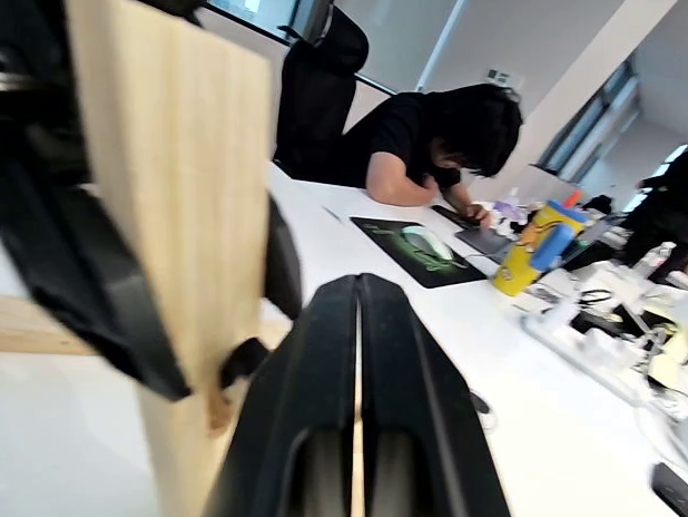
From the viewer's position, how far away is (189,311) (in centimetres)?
9.7

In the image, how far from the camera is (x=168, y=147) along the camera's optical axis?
0.256ft

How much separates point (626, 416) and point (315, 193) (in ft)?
2.091

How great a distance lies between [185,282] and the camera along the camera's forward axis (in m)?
0.093

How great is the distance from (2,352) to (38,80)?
0.718ft

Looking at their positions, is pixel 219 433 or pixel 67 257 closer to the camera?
pixel 67 257

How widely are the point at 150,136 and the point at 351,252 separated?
47.7 centimetres

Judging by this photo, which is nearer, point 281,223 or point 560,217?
point 281,223

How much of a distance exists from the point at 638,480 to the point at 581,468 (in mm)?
87

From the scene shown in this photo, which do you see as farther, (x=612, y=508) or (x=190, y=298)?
(x=612, y=508)

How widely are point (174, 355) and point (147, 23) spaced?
0.074m

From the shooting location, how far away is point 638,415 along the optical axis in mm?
478

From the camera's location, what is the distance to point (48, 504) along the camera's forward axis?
0.537 feet

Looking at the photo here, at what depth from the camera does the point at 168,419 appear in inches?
4.02

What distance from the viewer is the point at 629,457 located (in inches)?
14.99

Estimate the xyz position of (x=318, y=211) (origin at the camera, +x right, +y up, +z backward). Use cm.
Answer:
(-4.7, 8.8, -63.7)

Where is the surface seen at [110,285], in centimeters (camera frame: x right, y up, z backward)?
(-5.2, -0.6, -7.7)

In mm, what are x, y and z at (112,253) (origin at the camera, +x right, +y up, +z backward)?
(-54, 1, -80)

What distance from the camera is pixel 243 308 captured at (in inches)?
4.85

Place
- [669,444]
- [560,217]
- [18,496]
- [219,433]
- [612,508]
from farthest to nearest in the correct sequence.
[560,217]
[669,444]
[612,508]
[18,496]
[219,433]

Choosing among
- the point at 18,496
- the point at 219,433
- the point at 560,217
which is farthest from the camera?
the point at 560,217

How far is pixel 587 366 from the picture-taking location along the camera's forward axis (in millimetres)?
541

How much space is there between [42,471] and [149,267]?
183mm
